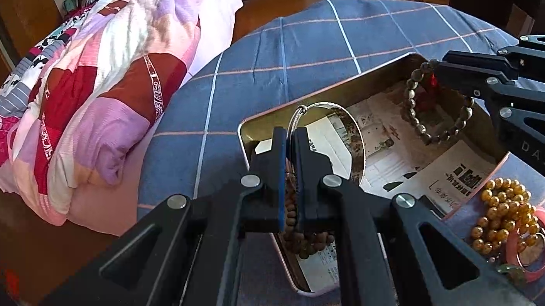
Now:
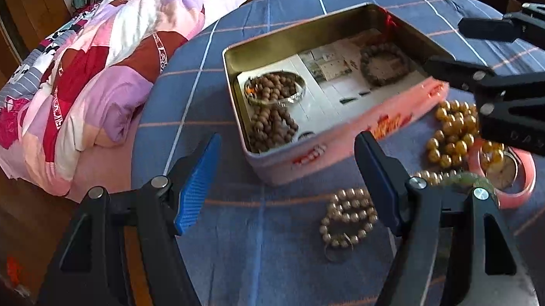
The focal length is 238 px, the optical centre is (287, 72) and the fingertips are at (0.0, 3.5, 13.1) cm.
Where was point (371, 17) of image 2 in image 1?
[412, 68]
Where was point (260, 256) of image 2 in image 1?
out of view
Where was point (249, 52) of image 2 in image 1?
[269, 118]
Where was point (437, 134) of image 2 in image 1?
[482, 220]
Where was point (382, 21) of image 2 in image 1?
[425, 76]
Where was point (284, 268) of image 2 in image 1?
out of view
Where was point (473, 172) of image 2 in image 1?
[510, 259]
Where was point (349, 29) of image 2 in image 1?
[386, 83]
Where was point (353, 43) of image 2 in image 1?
[391, 99]
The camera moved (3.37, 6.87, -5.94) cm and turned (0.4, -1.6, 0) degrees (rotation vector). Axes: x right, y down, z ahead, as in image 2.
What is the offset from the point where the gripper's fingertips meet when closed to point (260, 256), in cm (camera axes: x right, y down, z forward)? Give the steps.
In image 1: out of view, so can't triangulate
Depth: about 12.2 cm
Right of the camera: about -1.7 cm
Down from the camera: about 12.2 cm
From the fingertips = (right, down, depth) - fingertips = (-1.7, 12.2, 12.2) - (0.0, 3.5, 13.1) = (-1.7, 8.7, -0.9) cm
Is that point where the fingertips would close? no
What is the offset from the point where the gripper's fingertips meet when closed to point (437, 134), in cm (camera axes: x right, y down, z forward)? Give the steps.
In image 1: (482, 220)
Lens distortion: too large to triangulate
Depth: about 16.7 cm
Right of the camera: about 12.8 cm
Down from the camera: about 5.2 cm
From the fingertips = (right, down, depth) - fingertips = (12.8, 5.2, 16.7) - (0.0, 3.5, 13.1) = (12.8, 1.7, 3.6) cm
Is that point where the fingertips would close? no
